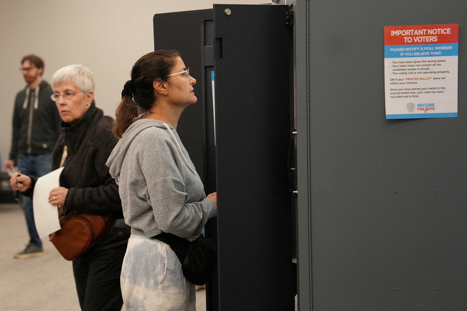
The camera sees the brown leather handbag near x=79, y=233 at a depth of 2.40 m.
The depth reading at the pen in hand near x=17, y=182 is 2.59 m.
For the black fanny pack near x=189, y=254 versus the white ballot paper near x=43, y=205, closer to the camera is the black fanny pack.
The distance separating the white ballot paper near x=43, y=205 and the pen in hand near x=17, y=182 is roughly 0.20 m.
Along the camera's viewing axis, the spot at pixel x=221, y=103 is 2.05 m out.
